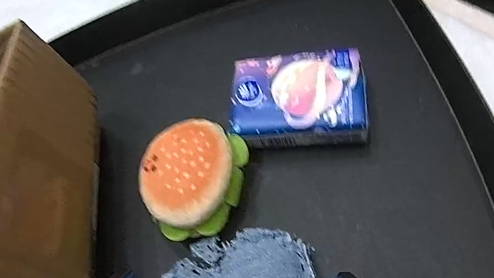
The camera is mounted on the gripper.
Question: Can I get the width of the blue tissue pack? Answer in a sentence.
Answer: The true width of the blue tissue pack is 7.0 cm.

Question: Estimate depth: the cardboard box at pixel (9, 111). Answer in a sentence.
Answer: The cardboard box at pixel (9, 111) sits 16.9 cm from the camera.

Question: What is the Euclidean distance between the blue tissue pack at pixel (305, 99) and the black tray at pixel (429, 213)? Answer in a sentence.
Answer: A straight line from the blue tissue pack at pixel (305, 99) to the black tray at pixel (429, 213) would be 8.3 cm long.

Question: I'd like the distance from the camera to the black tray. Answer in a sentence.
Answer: The black tray appears at a camera distance of 18.2 cm.

